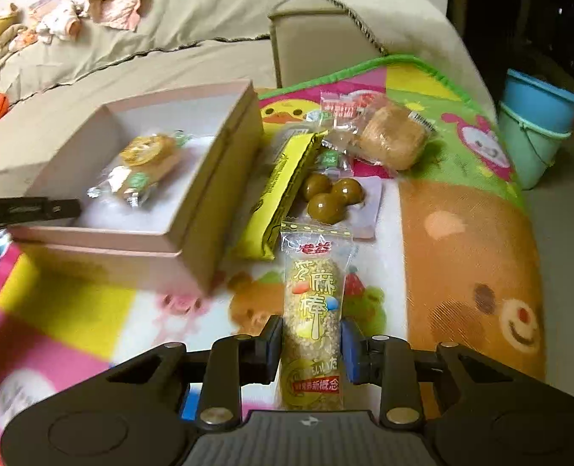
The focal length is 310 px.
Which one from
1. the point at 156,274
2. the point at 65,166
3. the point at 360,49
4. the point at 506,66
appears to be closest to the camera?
the point at 156,274

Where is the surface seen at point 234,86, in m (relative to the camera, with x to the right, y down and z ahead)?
(-0.051, -0.139, 0.275)

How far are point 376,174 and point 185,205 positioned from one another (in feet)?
0.564

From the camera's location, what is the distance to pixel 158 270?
18.9cm

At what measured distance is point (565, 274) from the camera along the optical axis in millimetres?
739

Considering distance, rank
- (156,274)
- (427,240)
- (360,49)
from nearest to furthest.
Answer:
1. (156,274)
2. (427,240)
3. (360,49)

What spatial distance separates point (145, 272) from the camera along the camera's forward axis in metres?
0.194

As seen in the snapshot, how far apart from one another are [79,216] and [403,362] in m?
0.324

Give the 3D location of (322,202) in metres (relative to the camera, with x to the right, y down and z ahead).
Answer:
(0.027, -0.023, 0.240)

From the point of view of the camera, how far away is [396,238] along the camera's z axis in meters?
0.225

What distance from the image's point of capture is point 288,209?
0.244 meters

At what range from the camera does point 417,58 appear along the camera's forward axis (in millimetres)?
349

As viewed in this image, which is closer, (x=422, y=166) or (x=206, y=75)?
(x=422, y=166)

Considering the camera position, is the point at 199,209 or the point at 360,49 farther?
the point at 360,49

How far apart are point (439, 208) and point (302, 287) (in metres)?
0.161

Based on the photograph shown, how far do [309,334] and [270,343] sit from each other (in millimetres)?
28

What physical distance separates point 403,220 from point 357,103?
6.34 inches

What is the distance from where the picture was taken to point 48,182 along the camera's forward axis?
251 millimetres

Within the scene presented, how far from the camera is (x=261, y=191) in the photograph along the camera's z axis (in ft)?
0.897

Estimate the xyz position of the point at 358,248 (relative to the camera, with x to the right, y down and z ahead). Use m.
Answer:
(0.052, 0.011, 0.224)

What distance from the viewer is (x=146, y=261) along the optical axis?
18.2 cm

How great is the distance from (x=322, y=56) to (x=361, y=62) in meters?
0.053

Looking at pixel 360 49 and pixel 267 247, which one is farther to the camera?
pixel 360 49
